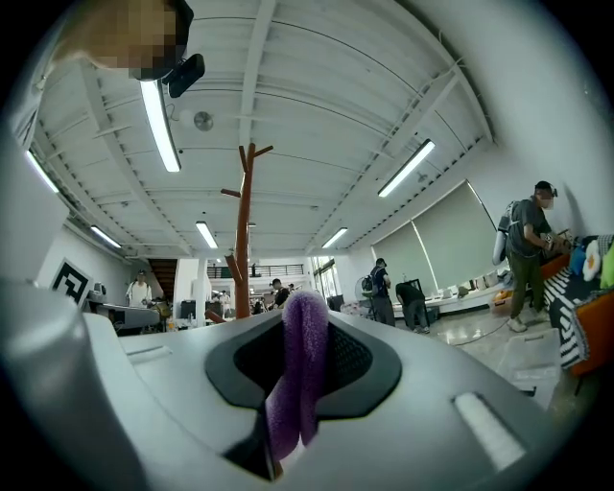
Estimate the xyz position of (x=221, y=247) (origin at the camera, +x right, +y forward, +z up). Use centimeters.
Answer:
(-256.1, 388.3, -21.7)

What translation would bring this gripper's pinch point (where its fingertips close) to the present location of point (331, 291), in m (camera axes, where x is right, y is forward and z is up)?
(0.800, 4.646, -1.674)

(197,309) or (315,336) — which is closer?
(315,336)

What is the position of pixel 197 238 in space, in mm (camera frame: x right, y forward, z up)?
(-2840, 3175, 56)

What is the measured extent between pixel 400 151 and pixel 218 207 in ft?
10.112

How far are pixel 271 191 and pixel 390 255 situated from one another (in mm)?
3630

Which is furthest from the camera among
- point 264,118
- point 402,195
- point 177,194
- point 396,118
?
point 402,195

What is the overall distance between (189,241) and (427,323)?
19.132ft

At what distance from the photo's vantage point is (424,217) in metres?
2.929

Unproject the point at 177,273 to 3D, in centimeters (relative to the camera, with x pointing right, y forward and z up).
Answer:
(-376.8, 330.0, -96.5)

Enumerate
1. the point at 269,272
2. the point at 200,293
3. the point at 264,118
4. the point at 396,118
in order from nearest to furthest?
the point at 264,118 → the point at 396,118 → the point at 200,293 → the point at 269,272

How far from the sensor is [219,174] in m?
1.756

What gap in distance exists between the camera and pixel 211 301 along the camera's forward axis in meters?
3.414

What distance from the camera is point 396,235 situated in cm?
368.8

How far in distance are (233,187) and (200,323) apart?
3.474 metres

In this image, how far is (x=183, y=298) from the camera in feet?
10.602

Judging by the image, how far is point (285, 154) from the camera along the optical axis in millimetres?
1703

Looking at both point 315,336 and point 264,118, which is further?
point 264,118

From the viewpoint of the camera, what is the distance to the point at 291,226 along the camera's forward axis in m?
3.421

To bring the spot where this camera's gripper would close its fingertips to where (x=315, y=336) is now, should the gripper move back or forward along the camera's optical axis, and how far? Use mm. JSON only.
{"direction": "back", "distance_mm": 33}

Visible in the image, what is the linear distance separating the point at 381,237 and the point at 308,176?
2993mm

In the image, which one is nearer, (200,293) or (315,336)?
(315,336)

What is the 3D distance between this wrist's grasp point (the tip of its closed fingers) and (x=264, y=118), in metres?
1.638

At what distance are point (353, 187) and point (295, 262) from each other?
3244mm

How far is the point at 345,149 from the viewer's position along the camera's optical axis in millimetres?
1736

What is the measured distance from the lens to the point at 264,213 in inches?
109.56

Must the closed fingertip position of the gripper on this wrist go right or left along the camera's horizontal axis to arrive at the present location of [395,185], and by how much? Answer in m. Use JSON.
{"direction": "right", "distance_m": 1.381}
